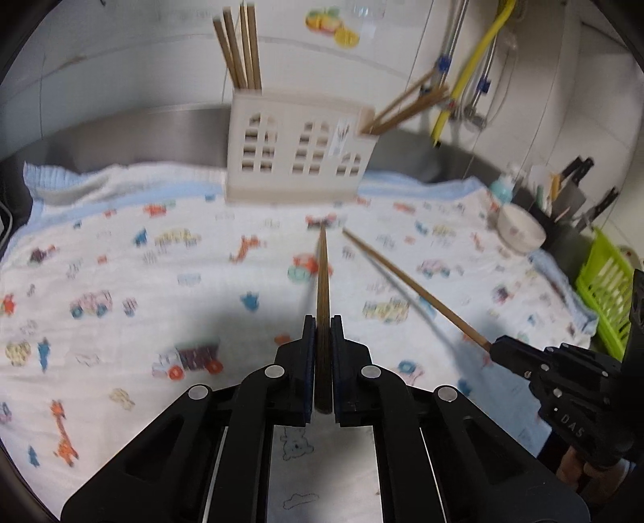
depth order the spot at pixel [236, 117] vs the spot at pixel [442, 229] - farther = The spot at pixel [442, 229].
the spot at pixel [389, 53] distance from lens = 31.9 cm.
true distance the spot at pixel [485, 264] to the spot at pixel [228, 318] = 36.8 cm.
point-to-point distance the spot at pixel [371, 231]–the spot at pixel [236, 117] = 21.7 cm.
the spot at pixel [228, 318] observed depth = 17.9 cm.
